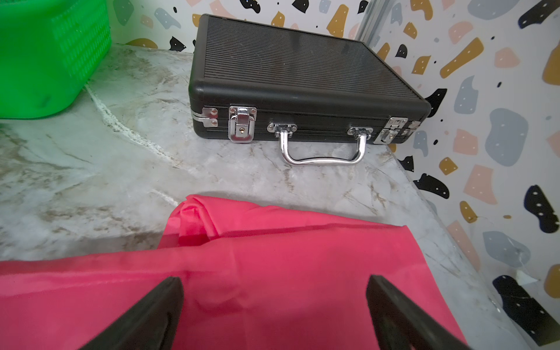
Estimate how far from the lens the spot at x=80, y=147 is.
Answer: ~19.1 cm
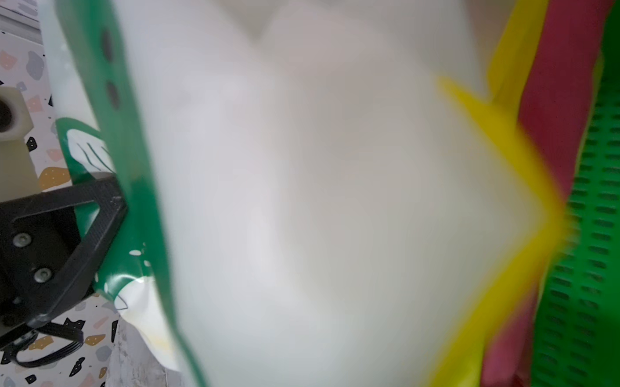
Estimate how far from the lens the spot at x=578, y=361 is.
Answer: ~16.2 cm
